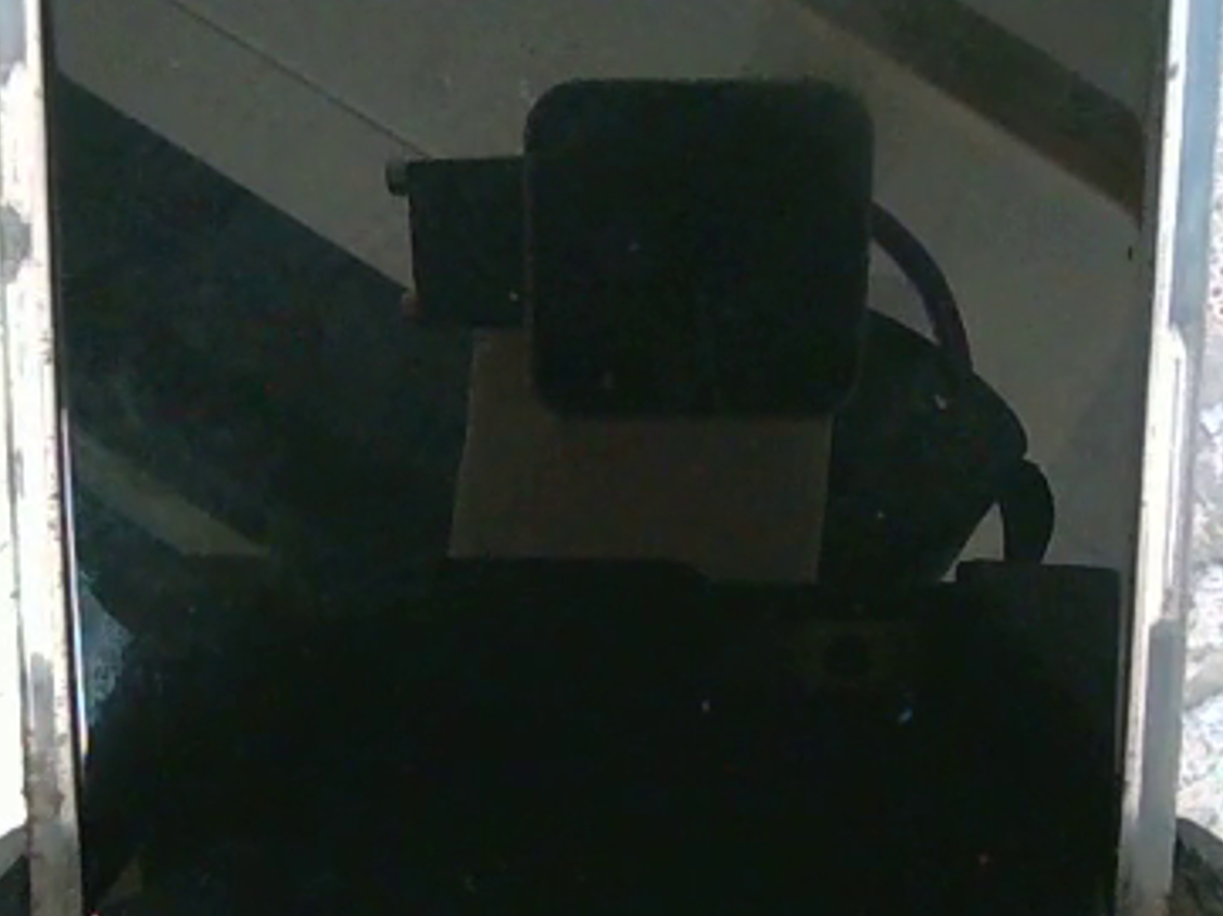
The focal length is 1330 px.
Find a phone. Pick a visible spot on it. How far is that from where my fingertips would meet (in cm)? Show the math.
Where the fingertips would meet: pixel (602, 894), depth ≈ 9.5 cm
Phone: pixel (609, 55), depth ≈ 8.2 cm
Ahead = object depth − fingertip depth = 8.2 − 9.5 = -1.3 cm
Right of the fingertips ≈ 0.0 cm
Down from the fingertips ≈ -5.7 cm
Distance = √(ahead² + right² + down²) = √((-1.3)² + 0.0² + (-5.7)²) = 5.8 cm
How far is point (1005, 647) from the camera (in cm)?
8.6
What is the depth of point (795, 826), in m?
0.087
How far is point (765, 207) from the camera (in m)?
0.083
